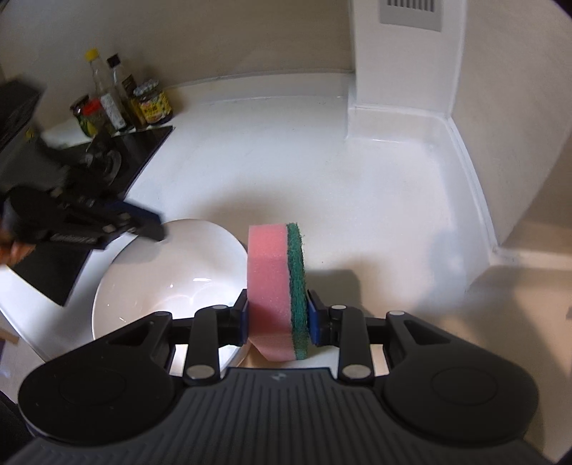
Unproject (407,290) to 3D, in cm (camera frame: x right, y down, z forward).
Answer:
(12.5, 5.7, 23.2)

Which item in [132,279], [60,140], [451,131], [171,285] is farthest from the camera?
[60,140]

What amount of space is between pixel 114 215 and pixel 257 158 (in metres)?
0.24

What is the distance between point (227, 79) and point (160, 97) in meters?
0.15

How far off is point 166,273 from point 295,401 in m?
0.23

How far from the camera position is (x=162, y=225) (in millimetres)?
229

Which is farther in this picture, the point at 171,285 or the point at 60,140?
the point at 60,140

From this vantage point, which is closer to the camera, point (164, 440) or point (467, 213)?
point (164, 440)

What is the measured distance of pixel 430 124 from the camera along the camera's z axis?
31.5 cm

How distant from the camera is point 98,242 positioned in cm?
16.4

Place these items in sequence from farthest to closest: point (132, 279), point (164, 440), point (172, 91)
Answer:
point (172, 91), point (132, 279), point (164, 440)

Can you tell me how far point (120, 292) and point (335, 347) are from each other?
7.51 inches

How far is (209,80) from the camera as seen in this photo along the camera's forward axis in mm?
487

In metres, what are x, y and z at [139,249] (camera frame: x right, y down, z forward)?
(-0.129, 0.018, 0.226)

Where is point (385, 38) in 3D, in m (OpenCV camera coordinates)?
(0.132, -0.236, 0.246)

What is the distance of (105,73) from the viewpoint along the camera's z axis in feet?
1.38

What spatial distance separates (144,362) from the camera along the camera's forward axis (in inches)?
2.17

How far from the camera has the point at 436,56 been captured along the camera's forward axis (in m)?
0.24

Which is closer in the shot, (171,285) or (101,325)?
(101,325)

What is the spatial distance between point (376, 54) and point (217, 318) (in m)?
0.34

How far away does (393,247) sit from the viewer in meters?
0.26

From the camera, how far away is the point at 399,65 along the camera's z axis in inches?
10.62

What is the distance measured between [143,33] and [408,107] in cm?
54.0
